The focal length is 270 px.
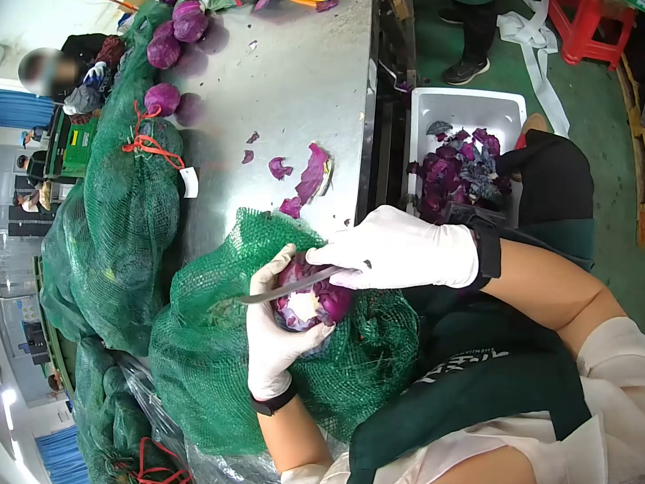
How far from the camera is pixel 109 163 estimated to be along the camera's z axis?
16.69 inches

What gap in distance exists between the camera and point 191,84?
0.585 metres

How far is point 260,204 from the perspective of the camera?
462mm

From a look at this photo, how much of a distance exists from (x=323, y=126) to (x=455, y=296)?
15.64 inches

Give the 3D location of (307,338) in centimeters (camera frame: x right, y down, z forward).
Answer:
(-1.6, 10.6, 28.6)

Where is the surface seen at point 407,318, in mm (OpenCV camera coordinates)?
(132, 119, 399)

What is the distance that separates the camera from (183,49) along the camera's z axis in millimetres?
615

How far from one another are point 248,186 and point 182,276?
20.2 cm

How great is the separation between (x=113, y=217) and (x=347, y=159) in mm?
464

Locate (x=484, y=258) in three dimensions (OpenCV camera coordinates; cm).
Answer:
(14.1, 1.5, 20.8)

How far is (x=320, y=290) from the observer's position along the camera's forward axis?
0.289m

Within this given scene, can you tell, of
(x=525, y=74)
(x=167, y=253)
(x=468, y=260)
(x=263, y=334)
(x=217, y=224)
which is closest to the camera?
(x=468, y=260)

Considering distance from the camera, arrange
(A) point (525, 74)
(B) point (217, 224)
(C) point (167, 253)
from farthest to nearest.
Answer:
(A) point (525, 74) → (C) point (167, 253) → (B) point (217, 224)

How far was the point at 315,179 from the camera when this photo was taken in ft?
1.344

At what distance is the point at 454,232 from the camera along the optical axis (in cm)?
22.9

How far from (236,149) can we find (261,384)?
0.413 metres

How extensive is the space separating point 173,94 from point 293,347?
664 millimetres

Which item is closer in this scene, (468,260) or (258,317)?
(468,260)

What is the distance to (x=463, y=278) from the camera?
22.1cm

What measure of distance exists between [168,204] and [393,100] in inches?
34.65

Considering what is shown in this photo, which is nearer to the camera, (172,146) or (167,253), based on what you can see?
(172,146)

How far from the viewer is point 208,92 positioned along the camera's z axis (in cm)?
54.5
